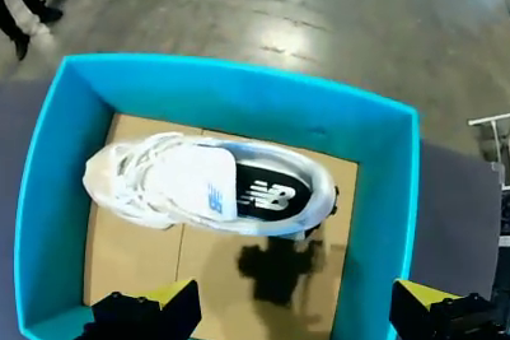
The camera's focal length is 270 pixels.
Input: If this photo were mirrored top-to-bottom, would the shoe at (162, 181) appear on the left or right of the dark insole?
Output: left
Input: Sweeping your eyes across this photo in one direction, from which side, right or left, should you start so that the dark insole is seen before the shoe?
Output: right
